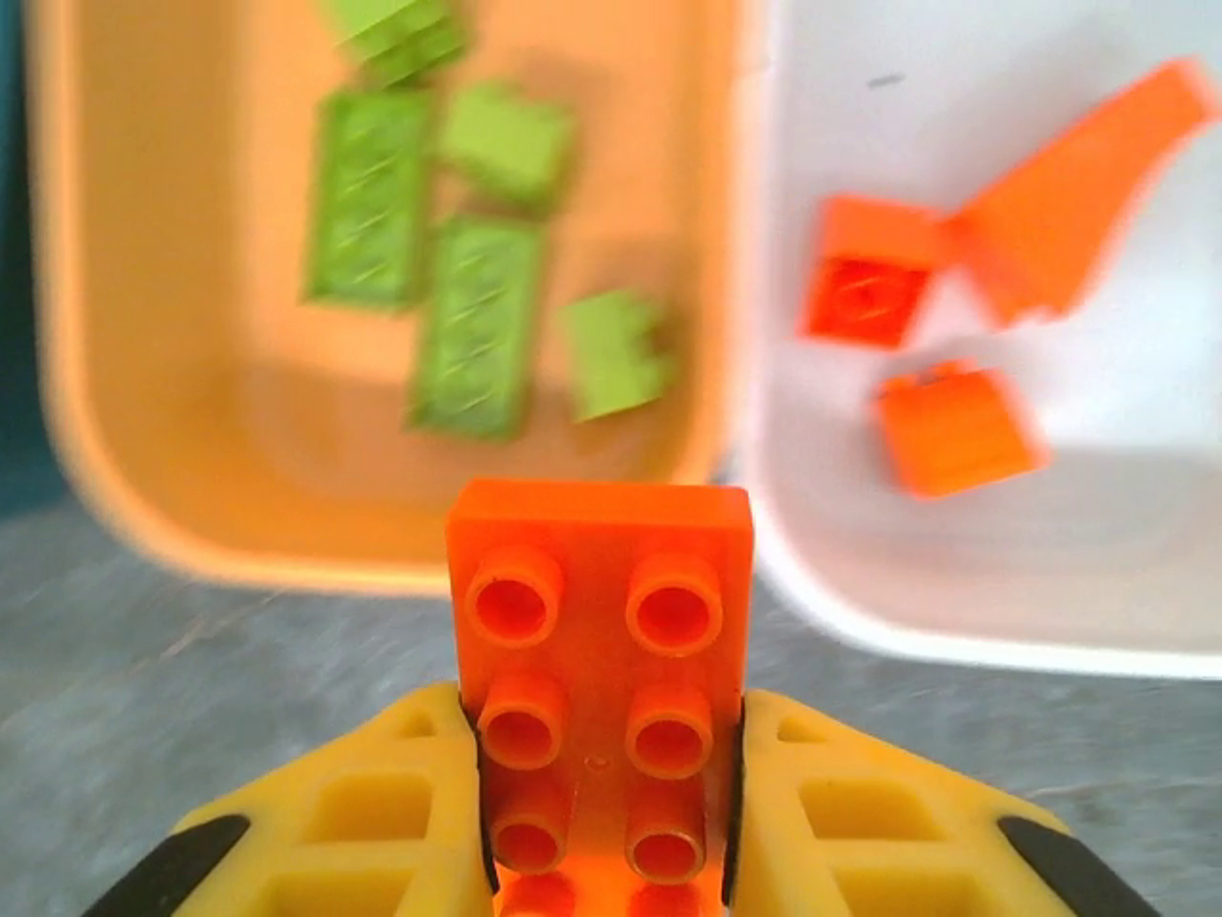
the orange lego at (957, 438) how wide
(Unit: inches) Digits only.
1.3

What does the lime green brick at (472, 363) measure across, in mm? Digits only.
32

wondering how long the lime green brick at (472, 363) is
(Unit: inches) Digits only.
2.5

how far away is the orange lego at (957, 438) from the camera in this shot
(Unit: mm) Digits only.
203

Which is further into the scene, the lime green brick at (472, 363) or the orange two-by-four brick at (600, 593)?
lime green brick

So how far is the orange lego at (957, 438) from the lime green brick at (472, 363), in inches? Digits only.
5.5

